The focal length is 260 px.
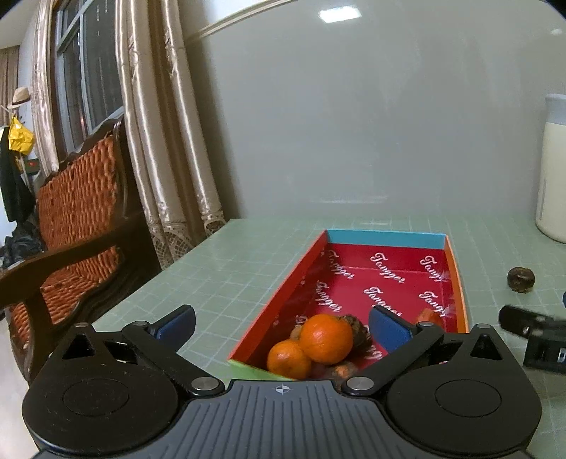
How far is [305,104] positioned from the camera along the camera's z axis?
0.514m

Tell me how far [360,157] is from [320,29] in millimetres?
302

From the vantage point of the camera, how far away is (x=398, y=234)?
310mm

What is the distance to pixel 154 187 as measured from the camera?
1.948 ft

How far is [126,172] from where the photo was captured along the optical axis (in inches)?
26.22

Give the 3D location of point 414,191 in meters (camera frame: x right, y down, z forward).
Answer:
(0.273, -0.110, 0.491)

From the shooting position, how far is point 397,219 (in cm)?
49.7

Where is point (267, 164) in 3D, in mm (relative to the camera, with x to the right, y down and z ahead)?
(-35, -194, 619)

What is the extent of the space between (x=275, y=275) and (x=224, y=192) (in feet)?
1.331

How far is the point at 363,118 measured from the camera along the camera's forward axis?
47.5 centimetres

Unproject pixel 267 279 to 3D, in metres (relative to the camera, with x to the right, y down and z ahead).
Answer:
(-0.020, 0.049, 0.371)

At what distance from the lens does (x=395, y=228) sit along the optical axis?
1.499 feet

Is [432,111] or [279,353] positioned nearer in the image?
[279,353]

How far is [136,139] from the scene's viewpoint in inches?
21.80

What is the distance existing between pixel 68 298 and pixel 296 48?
1025mm

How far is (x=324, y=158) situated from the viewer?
1.806 feet

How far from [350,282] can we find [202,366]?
20.2 cm

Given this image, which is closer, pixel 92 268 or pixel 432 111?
pixel 432 111

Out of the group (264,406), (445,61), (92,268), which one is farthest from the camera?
(92,268)

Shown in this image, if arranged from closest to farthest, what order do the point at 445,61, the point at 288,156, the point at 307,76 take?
the point at 445,61
the point at 307,76
the point at 288,156

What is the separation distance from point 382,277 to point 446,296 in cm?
9.3

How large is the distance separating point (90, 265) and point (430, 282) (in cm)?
108.9

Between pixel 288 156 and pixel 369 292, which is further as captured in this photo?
pixel 288 156
